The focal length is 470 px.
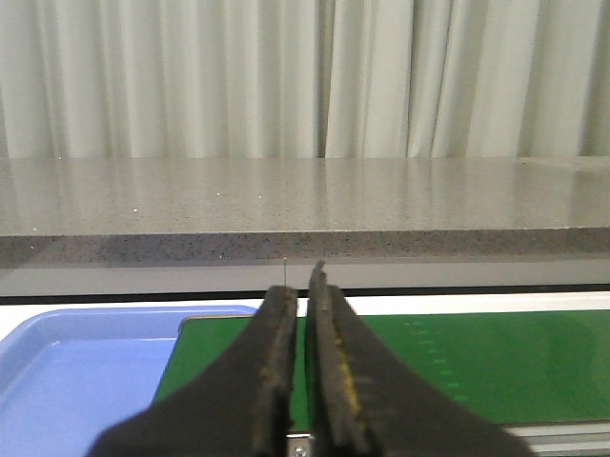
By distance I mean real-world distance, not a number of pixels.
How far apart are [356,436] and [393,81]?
3.851 ft

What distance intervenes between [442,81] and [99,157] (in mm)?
896

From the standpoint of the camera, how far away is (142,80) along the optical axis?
45.38 inches

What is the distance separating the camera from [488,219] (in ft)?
2.151

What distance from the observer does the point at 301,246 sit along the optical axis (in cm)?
61.5

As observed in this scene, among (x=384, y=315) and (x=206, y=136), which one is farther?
(x=206, y=136)

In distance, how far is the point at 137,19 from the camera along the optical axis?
43.71 inches

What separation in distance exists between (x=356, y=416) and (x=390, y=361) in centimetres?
1.8

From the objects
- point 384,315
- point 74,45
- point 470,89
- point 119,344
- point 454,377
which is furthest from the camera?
point 470,89

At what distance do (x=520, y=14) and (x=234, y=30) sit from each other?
2.275 ft

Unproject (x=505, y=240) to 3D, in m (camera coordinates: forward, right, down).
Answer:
(0.622, 0.265, 0.044)

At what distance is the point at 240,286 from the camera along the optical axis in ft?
2.087

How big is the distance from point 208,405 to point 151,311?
0.499m

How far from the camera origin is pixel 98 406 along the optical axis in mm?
420

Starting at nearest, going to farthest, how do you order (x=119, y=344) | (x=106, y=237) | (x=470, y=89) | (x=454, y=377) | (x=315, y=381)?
(x=315, y=381) → (x=454, y=377) → (x=119, y=344) → (x=106, y=237) → (x=470, y=89)

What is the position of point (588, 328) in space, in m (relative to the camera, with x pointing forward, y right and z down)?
(0.420, 0.252, 0.108)

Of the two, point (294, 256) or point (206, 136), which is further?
point (206, 136)

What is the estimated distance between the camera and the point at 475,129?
4.118ft

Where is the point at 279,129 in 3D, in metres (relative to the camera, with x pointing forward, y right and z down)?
(1.222, -0.068, -0.205)

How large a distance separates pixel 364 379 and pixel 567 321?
434 millimetres

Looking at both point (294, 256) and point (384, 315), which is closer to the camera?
point (384, 315)

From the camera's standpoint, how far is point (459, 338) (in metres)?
0.407

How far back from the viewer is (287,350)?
0.296 feet
